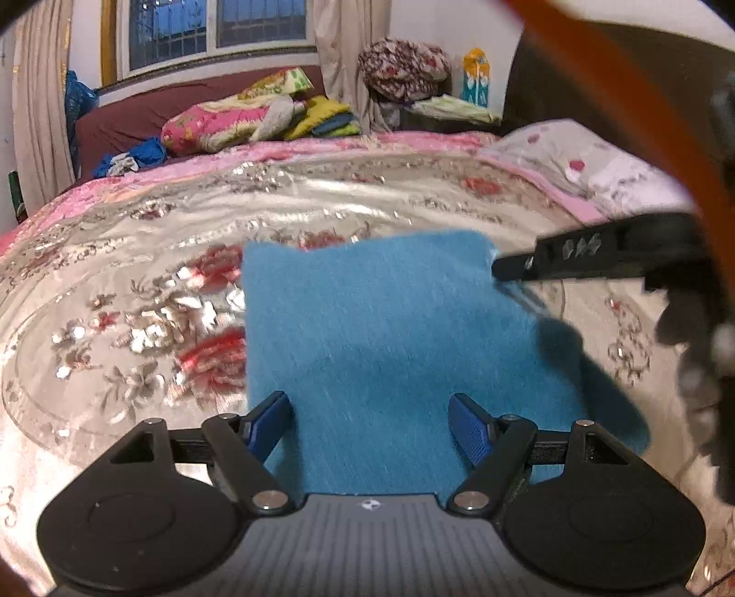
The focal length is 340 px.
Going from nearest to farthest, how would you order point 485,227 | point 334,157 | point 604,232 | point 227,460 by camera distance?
point 227,460 < point 604,232 < point 485,227 < point 334,157

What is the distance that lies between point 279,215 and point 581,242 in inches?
17.87

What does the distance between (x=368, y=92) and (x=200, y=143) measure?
98.8cm

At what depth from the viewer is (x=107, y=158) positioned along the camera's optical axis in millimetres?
1342

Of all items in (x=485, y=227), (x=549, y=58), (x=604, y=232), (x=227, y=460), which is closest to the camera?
(x=227, y=460)

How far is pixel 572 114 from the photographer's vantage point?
904mm

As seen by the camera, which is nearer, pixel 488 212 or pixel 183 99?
pixel 488 212

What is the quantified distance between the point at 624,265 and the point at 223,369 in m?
0.268

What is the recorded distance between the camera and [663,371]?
260mm

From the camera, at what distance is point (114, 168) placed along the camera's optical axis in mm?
1225

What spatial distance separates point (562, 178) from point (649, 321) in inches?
17.97

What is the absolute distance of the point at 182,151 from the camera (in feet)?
4.315

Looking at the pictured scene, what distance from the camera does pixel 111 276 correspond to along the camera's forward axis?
361mm

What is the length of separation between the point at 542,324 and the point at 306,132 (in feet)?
5.295

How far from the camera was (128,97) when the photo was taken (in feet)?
4.341

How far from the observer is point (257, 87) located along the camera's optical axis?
4.797 feet

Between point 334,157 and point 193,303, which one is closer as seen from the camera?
point 193,303

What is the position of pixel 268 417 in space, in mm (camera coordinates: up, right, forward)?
(-36, -38, 120)

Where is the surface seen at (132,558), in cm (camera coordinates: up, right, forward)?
(-3.9, -3.9, 3.5)

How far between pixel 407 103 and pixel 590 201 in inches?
53.58

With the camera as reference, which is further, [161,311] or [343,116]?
[343,116]

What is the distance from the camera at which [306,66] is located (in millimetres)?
1544

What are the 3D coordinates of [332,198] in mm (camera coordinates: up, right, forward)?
(201, -62, 544)
